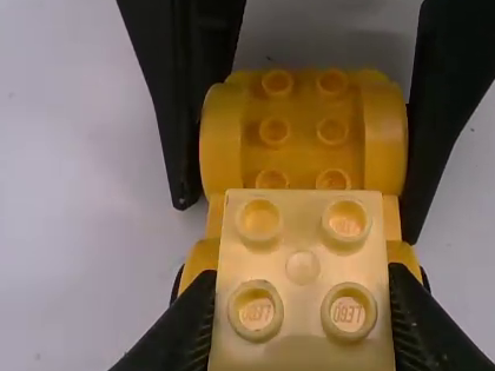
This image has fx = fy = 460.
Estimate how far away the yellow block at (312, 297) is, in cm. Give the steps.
Real span: about 3.1 cm
Edges: (216, 297), (388, 297)
Apparent span = 388 - 216 = 172 px
Distance = focal length * real span / apparent span = 460 * 3.1 / 172 = 8.3 cm
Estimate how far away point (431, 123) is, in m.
0.11
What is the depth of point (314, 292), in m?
0.08
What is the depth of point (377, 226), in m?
0.09
